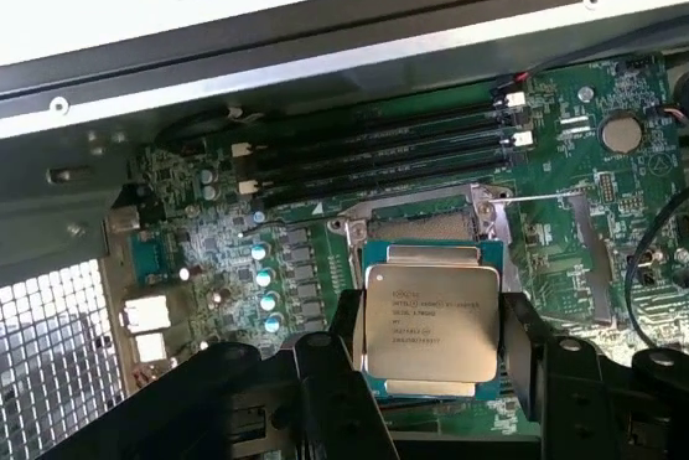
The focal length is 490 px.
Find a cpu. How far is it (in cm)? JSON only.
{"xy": [429, 320], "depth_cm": 14.1}
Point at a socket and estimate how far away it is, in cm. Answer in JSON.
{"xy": [421, 226], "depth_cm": 26.8}
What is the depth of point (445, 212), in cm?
26.9
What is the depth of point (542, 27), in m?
0.118
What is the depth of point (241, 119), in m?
0.258
